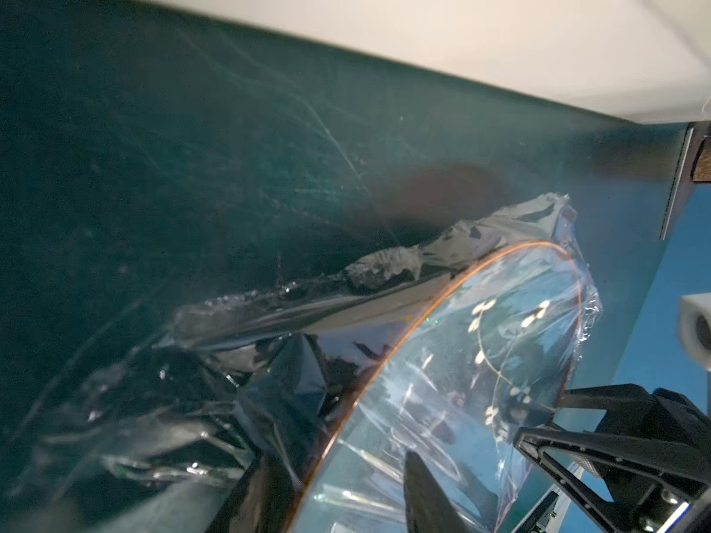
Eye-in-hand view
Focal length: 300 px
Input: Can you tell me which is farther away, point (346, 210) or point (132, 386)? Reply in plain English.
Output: Point (346, 210) is more distant.
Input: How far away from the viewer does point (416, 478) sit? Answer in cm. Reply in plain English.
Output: Close to 8.0 centimeters.
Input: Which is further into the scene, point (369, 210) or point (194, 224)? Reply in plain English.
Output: Point (369, 210) is deeper.
